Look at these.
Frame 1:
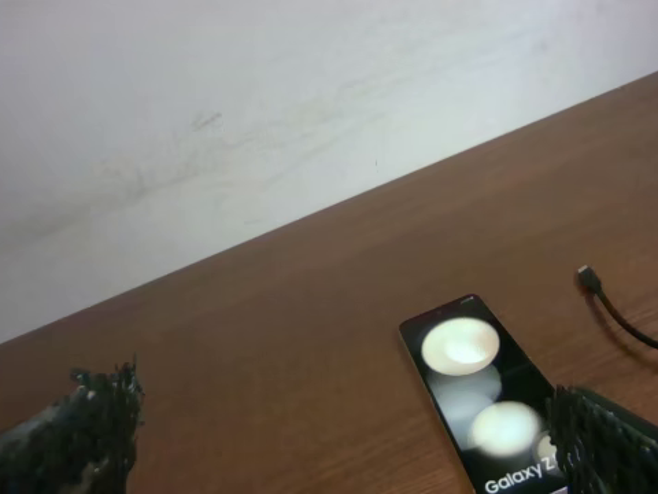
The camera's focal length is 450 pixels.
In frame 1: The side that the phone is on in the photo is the right.
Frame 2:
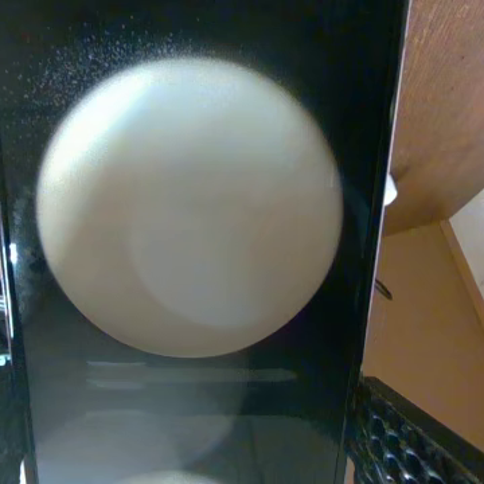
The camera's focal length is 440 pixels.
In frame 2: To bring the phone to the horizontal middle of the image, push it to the right.
